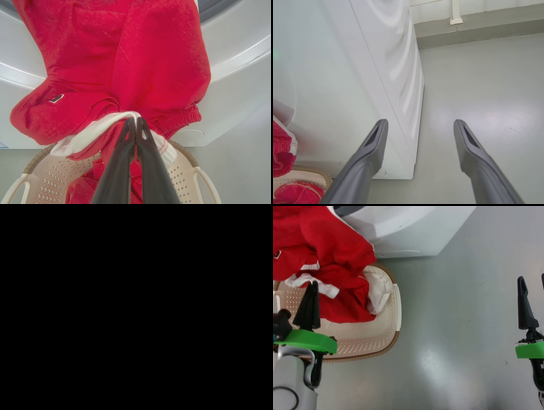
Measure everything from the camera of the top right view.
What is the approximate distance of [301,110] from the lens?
25.8cm

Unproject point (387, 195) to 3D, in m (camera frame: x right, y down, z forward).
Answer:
(-0.053, 0.233, 0.422)

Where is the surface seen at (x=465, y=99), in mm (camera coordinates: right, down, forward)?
(209, -10, 608)

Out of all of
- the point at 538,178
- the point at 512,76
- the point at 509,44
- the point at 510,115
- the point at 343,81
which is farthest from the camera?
the point at 509,44

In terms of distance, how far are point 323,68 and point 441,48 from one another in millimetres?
841

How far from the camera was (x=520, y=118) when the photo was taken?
0.493 meters

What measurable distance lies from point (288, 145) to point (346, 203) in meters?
0.300

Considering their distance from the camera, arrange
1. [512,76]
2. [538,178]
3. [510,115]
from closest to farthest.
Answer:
1. [538,178]
2. [510,115]
3. [512,76]

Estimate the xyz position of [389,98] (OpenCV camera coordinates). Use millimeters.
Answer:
(-34, -6, 300)

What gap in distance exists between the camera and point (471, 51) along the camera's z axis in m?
0.836

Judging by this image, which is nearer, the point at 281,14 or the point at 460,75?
the point at 281,14

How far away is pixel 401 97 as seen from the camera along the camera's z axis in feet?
1.221

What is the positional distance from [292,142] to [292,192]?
169 millimetres

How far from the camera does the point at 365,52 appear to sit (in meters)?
0.224

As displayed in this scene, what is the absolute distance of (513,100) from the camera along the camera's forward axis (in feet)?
1.805

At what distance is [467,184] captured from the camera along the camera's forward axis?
0.395 metres

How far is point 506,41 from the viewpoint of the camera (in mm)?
830

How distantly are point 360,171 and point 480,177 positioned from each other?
48mm

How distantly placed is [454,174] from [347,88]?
1.131 ft

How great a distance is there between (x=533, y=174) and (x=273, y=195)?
59.8 centimetres

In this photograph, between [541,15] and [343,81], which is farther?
[541,15]

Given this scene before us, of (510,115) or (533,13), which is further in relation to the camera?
(533,13)

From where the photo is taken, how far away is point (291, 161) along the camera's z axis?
0.297 metres
